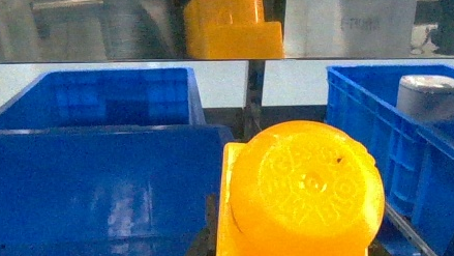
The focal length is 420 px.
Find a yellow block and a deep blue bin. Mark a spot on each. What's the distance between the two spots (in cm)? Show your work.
Yellow block: at (302, 206), depth: about 6.9 cm
Deep blue bin: at (107, 97), depth: about 96.4 cm
Gap in the image plane: about 34.1 cm
Depth gap = 96.4 - 6.9 = 89.5 cm
Straight-line distance = sqrt(gap in the image plane^2 + depth gap^2) = sqrt(34.1^2 + 89.5^2) = 95.8 cm
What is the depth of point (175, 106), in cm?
98.2
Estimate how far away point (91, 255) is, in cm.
56.6
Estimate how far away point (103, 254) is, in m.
0.57
